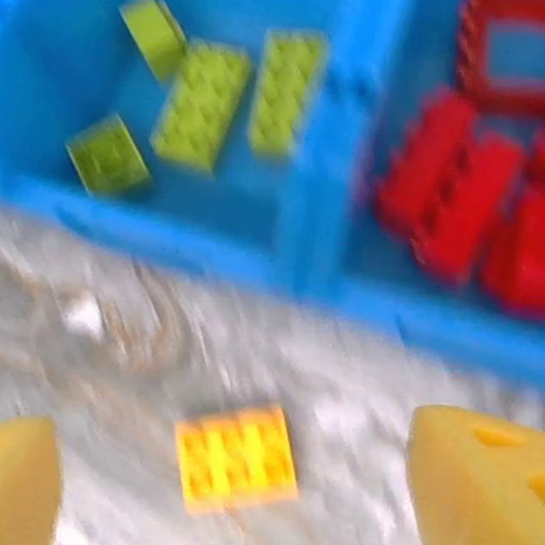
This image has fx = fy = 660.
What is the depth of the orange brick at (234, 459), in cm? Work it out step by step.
Real size ≈ 4.8 cm
Opposite edges: (179, 469), (291, 450)
Apparent size = √((291 - 179)² + (469 - 450)²) = 114 px
Distance from the camera = focal length · real size / apparent size = 660 · 4.8 / 114 = 27.8 cm
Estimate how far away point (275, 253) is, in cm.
25.5
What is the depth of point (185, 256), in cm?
28.2
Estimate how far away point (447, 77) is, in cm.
34.0
